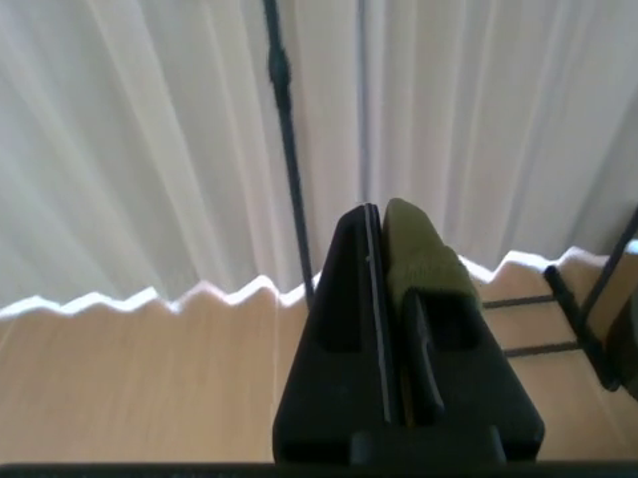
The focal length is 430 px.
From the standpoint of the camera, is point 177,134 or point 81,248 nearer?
point 177,134

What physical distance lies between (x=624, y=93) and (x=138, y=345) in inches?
56.72

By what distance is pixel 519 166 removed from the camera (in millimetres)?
1061

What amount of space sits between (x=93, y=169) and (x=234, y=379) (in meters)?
0.642

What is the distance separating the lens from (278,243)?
4.068 feet

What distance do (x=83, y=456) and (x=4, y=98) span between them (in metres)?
0.851

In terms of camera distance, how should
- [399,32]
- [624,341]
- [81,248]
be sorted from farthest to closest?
1. [81,248]
2. [624,341]
3. [399,32]

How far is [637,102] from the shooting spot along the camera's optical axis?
0.960 meters

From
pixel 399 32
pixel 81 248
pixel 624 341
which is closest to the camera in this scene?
pixel 399 32

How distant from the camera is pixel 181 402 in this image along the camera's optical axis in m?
1.192

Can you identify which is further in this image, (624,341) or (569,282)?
(569,282)

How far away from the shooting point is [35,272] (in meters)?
1.325

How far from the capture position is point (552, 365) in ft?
3.708

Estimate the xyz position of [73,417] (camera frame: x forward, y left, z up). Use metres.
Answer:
(1.198, 0.645, -0.474)

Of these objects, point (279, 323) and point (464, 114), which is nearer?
point (464, 114)

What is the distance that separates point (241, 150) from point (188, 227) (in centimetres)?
31.9

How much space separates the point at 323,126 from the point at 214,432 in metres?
0.809

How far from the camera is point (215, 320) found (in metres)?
1.356

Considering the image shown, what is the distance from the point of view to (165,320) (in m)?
1.377

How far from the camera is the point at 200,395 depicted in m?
1.200

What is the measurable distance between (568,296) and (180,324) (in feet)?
3.865

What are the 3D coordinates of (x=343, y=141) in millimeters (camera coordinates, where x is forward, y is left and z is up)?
(1009, -60, 228)

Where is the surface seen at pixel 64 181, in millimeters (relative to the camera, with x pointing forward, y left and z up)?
(1086, 605, 139)
